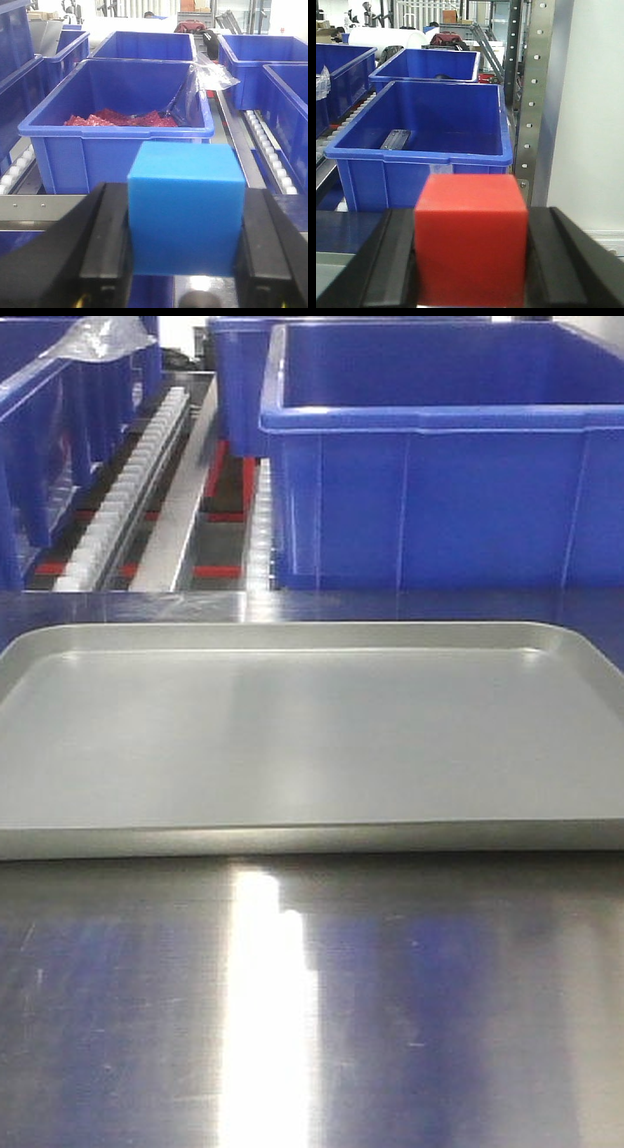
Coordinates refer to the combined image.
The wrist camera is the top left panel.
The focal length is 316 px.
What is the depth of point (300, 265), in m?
0.077
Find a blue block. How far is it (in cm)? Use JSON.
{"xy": [185, 206], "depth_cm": 9.2}
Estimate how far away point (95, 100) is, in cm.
100.9
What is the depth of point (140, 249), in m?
0.102
